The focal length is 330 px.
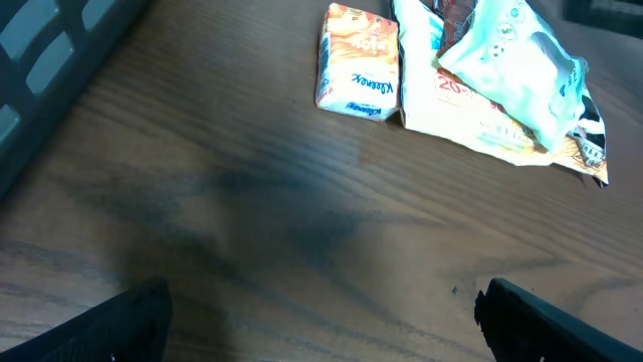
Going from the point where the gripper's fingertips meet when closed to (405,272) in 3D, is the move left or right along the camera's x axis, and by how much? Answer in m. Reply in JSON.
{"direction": "right", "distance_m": 0.053}

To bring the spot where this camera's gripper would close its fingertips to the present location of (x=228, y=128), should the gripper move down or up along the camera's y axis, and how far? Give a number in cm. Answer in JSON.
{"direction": "up", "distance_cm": 6.6}

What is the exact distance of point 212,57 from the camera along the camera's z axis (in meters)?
0.208

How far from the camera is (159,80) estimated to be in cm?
19.1

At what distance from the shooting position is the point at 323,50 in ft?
0.705

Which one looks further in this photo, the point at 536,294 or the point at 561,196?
the point at 561,196

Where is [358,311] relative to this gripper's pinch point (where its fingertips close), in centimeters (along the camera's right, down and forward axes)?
(2.1, 4.1, 9.4)

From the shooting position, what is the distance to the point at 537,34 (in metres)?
0.224

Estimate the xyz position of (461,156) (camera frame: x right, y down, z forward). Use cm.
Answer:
(10.7, -2.0, 25.4)

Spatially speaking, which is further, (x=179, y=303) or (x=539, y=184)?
(x=539, y=184)

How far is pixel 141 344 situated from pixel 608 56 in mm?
521

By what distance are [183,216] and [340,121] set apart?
0.117 meters

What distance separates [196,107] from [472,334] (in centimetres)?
22.4

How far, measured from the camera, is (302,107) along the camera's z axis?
219 millimetres

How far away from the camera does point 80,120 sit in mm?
170

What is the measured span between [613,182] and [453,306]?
0.232 m

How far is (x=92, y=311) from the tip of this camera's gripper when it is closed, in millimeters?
56

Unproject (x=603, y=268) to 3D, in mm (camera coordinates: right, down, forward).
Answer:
(232, 73, 268)

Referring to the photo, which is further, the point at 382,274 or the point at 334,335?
the point at 382,274

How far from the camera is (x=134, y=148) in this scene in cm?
17.5

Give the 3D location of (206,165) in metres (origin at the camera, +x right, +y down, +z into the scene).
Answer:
(-0.067, -0.009, 0.185)

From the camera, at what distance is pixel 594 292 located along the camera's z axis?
25.7 centimetres

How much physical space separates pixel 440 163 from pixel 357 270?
0.351 ft

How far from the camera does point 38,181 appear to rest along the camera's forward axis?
6.11 inches

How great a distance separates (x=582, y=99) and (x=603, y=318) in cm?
17.5

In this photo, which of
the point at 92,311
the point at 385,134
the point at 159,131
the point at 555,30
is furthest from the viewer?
the point at 555,30

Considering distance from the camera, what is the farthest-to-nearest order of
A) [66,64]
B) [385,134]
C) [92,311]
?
[385,134] → [66,64] → [92,311]
